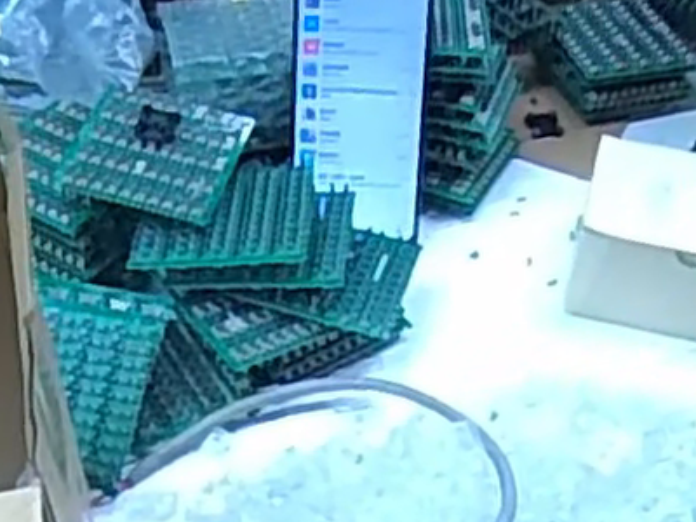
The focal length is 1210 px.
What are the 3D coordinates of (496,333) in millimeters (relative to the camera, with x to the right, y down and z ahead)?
(84, 41, 681)

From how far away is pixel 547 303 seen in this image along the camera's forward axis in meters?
0.69

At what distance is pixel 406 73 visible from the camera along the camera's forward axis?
670mm

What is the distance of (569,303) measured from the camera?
666mm

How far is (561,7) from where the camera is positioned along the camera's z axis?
0.84 metres

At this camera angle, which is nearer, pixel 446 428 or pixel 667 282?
pixel 446 428

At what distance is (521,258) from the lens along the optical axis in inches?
27.93

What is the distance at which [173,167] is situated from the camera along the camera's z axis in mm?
624

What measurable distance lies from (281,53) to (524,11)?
185 mm

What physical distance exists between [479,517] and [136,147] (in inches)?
10.31

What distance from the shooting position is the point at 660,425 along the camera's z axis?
0.56 metres

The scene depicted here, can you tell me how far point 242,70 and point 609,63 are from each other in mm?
256

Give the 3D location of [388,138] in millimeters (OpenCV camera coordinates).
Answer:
(23, -69, 684)

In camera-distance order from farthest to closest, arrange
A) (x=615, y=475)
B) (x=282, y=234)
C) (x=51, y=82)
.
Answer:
(x=51, y=82), (x=282, y=234), (x=615, y=475)

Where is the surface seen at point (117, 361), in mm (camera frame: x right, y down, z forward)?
(-110, 48, 581)

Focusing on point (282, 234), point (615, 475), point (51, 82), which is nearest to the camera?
point (615, 475)

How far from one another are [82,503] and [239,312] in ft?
0.39

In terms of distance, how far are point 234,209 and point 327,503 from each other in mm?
166

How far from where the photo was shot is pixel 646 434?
0.56 metres

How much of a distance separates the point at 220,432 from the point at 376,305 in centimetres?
10.2

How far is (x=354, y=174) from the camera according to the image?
69.0cm

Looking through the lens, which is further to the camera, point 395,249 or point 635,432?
point 395,249

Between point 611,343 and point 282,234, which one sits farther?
point 611,343
